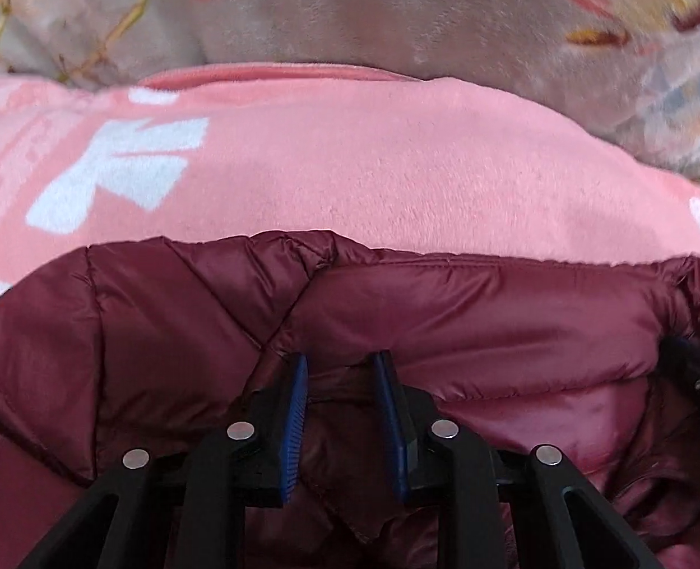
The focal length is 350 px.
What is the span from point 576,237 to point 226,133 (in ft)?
0.683

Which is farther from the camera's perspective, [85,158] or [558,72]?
[558,72]

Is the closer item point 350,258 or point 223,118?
point 350,258

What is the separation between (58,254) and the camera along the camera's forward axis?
128mm

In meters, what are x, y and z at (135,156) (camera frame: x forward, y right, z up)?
(0.163, -0.123, 0.074)

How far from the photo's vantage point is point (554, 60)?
0.181m

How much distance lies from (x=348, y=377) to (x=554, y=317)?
84 mm

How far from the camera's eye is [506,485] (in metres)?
0.066

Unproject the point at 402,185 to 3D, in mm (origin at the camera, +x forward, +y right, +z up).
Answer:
(166, 26, 49)

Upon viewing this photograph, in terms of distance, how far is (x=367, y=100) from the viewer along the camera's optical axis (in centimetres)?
20.1

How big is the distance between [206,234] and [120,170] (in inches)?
2.99

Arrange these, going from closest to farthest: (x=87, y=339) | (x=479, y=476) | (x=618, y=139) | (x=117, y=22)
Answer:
(x=479, y=476) < (x=87, y=339) < (x=117, y=22) < (x=618, y=139)

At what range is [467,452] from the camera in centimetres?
6.9

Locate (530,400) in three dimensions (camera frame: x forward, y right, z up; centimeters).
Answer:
(11.3, 6.8, -4.3)

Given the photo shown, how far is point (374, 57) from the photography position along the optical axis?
0.207m

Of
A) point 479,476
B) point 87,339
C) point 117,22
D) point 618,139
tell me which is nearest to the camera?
point 479,476

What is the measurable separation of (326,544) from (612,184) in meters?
0.273

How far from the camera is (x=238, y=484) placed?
0.208ft

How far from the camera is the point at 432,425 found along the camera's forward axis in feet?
0.260

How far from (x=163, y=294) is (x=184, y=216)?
57 mm

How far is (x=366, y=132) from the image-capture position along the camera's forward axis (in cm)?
18.4

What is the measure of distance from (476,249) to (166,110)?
0.697 feet

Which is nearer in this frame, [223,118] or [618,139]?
[223,118]
